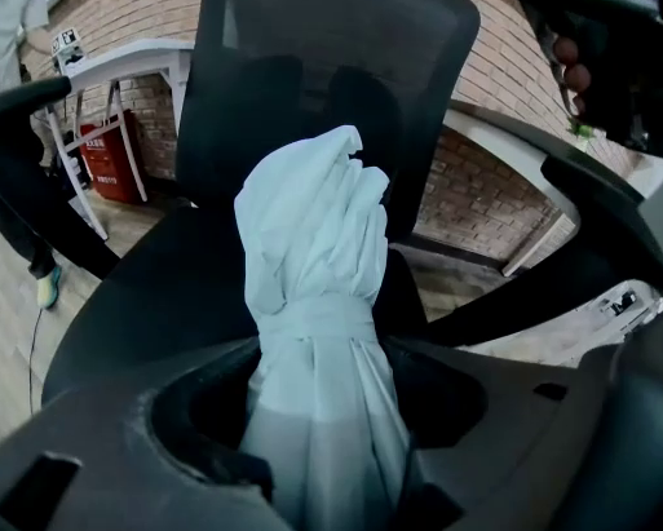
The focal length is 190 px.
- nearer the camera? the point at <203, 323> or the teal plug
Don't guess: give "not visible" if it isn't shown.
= not visible
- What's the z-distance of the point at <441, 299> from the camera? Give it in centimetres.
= 103.6
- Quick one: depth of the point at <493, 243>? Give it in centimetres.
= 113.3
